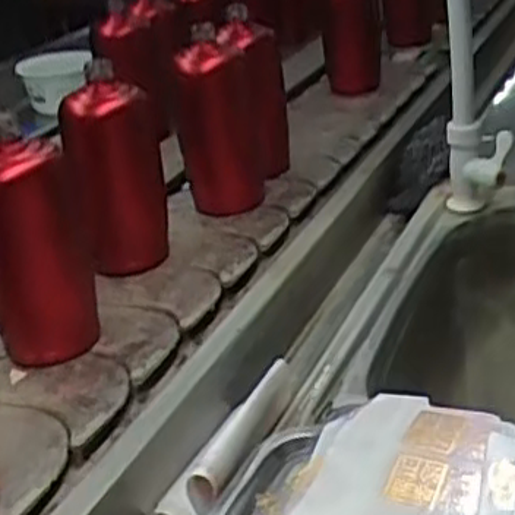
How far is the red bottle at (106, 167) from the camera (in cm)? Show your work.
Edges: (90, 63), (142, 271)
True size: about 20.5 cm
Size in pixels = sqrt((142 - 90)^2 + (271 - 63)^2) = 214 px
Focal length: about 910 px
Distance = focal length * true size / size in pixels = 910 * 20.5 / 214 = 87.2 cm
